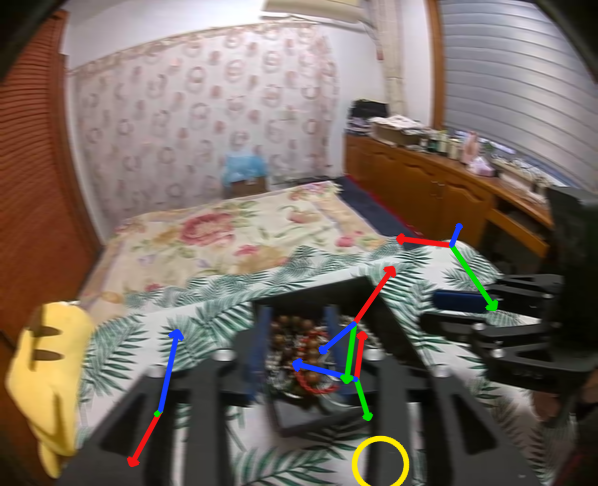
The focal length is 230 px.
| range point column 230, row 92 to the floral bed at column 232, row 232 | 1.317 meters |
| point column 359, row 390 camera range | 0.066 meters |
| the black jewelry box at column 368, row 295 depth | 0.239 meters |
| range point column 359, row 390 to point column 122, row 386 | 0.275 meters |
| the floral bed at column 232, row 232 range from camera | 0.991 meters |
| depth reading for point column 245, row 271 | 0.750 meters |
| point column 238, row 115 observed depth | 1.598 meters |
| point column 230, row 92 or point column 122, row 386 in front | point column 122, row 386 |
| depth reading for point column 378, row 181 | 1.766 meters |
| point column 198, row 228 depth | 1.023 meters |
